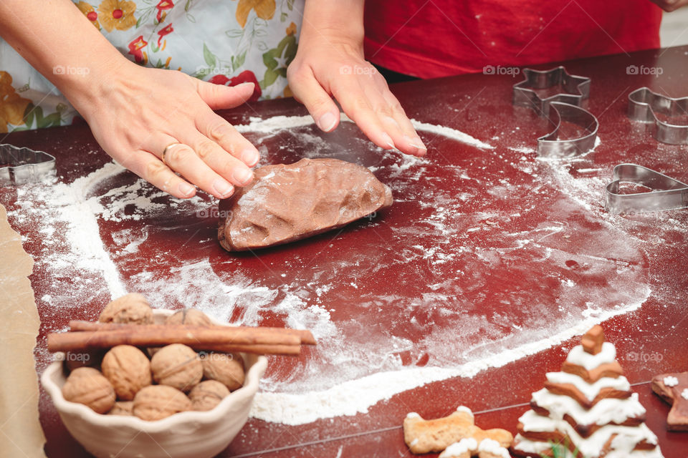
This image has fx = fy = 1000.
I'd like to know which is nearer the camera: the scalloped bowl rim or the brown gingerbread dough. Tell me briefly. The scalloped bowl rim is the nearer one.
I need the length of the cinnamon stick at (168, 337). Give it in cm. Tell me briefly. around 14.2 centimeters
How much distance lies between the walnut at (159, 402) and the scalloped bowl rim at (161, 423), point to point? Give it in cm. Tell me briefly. My estimate is 1.5 centimeters.
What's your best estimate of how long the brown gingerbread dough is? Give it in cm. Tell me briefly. That's around 12.9 centimeters.
